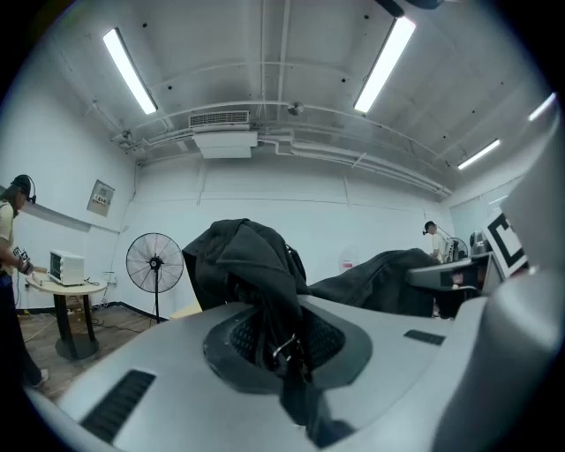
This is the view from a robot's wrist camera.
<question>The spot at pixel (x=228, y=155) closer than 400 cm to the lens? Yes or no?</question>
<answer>Yes</answer>
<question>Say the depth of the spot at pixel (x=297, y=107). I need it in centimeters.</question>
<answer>129 cm</answer>
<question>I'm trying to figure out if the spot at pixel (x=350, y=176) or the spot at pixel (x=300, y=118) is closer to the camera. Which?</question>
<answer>The spot at pixel (x=300, y=118)</answer>
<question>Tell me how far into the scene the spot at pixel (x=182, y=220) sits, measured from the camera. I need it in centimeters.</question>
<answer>199 cm</answer>
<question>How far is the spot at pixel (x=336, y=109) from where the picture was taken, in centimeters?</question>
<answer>143 cm</answer>
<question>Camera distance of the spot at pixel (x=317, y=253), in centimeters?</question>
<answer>204 cm</answer>
